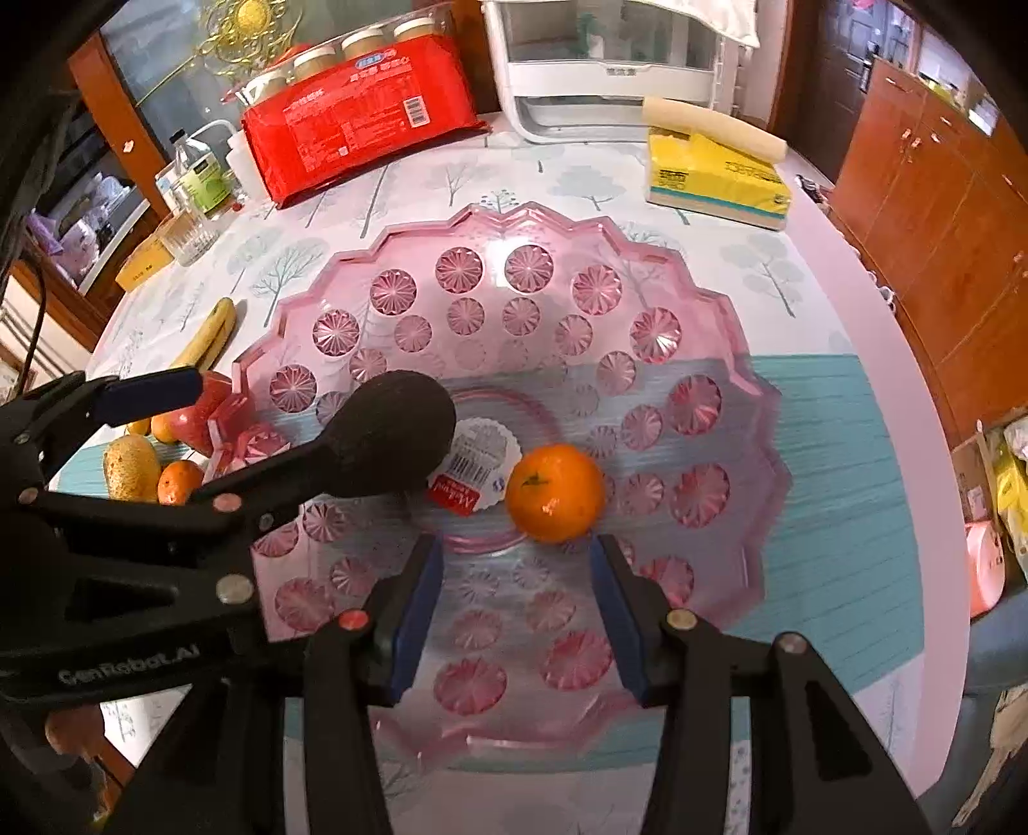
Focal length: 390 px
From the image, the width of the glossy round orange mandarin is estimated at 4.4 cm.
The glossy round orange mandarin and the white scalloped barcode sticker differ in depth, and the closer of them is the glossy round orange mandarin.
